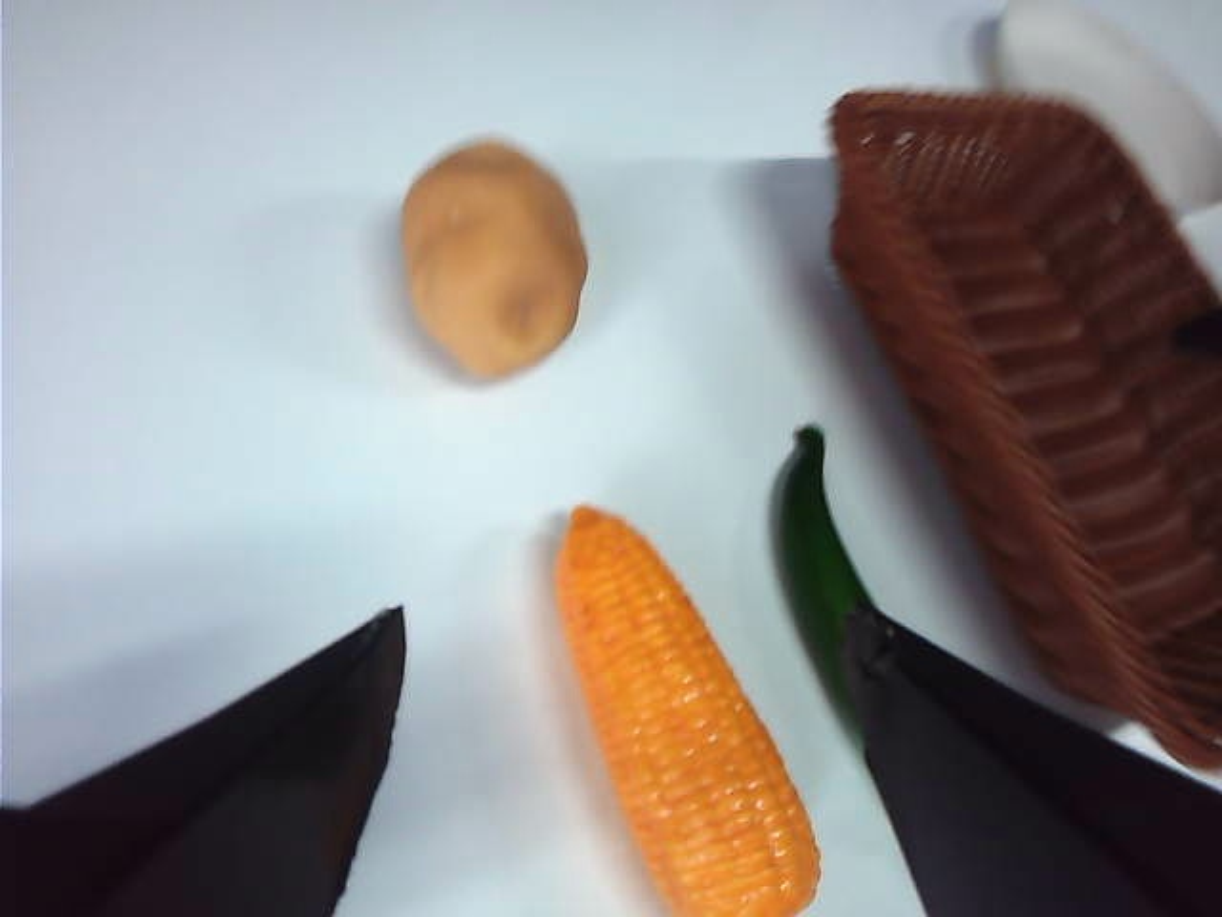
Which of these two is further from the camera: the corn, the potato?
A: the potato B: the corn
A
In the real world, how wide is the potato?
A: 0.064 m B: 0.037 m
A
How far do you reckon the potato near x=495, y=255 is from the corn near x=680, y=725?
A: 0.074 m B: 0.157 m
B
